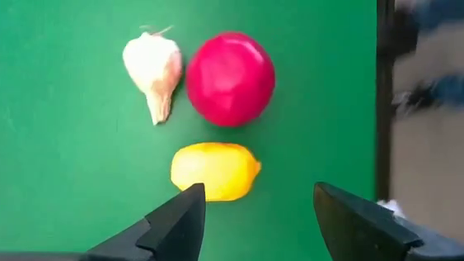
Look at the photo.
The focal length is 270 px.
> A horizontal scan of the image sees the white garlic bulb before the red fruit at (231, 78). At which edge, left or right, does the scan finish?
Right.
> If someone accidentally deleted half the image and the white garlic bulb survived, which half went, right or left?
Right.
